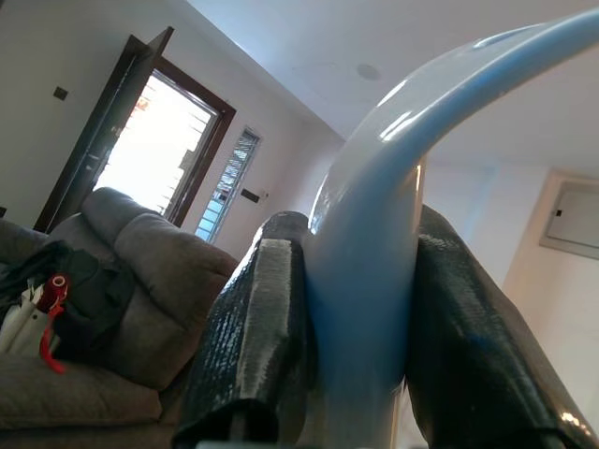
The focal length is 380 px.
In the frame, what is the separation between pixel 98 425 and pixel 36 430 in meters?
0.116

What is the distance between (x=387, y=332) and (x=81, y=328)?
3.468ft

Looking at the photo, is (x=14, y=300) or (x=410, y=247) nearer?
(x=410, y=247)

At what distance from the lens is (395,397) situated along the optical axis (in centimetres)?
7.7

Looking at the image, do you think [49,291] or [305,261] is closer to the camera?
[305,261]

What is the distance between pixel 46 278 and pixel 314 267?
53.15 inches

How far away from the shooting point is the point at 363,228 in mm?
62

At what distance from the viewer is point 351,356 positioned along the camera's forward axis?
2.74 inches

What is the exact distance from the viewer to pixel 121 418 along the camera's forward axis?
0.889 meters

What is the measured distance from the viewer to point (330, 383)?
0.236 ft

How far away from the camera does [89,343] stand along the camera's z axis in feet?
3.076

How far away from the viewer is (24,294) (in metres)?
1.025

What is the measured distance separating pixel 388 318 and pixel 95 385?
104.9 cm

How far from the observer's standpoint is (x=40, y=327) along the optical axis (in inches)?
38.23

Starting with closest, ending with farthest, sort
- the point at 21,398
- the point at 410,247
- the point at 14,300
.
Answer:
the point at 410,247, the point at 21,398, the point at 14,300

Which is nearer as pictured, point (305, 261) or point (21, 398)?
point (305, 261)

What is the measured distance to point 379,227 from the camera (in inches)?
2.42

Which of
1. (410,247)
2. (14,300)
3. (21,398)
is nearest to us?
(410,247)

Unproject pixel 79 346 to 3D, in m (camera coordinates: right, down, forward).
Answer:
(-0.546, 0.320, 0.937)

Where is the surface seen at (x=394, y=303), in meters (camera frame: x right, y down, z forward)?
(0.017, 0.015, 0.066)

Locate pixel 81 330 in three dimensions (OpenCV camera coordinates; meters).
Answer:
(-0.536, 0.279, 0.932)
